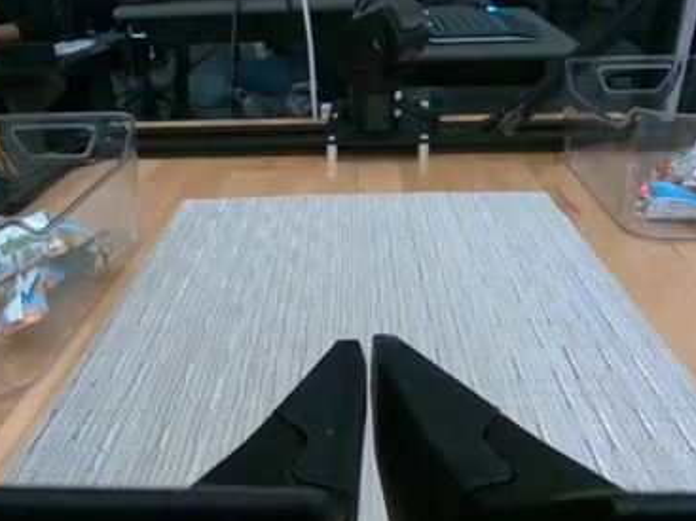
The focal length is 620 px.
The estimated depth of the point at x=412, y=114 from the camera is 31in.
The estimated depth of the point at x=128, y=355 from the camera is 15in.
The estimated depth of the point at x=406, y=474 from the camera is 3in.
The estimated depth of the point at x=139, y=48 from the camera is 43in.
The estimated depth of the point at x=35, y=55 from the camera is 63in.
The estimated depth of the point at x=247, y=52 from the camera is 47in.
